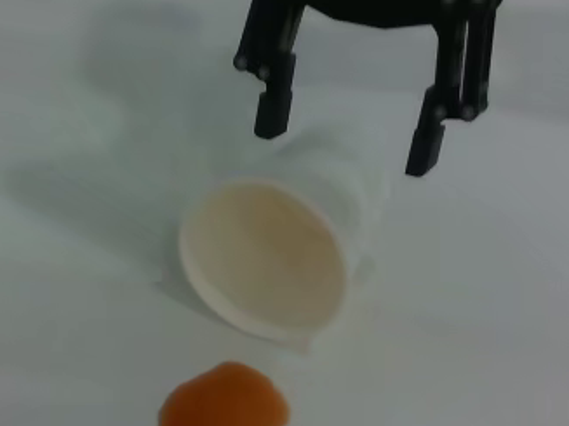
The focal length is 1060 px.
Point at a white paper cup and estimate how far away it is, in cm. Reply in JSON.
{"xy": [272, 246], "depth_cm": 45.8}
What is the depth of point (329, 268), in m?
0.449
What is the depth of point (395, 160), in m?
0.538
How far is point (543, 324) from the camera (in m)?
0.456
